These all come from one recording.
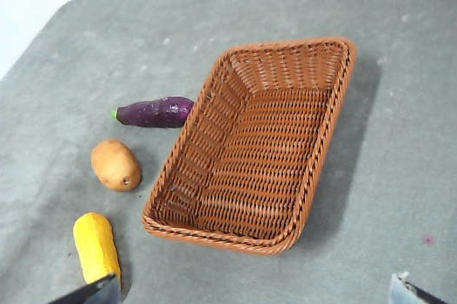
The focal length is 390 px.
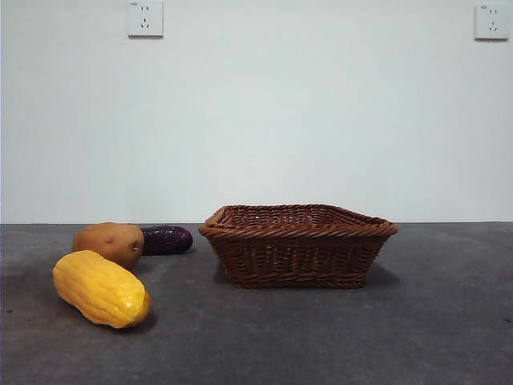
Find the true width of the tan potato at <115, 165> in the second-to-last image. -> 5.7 centimetres, roughly.
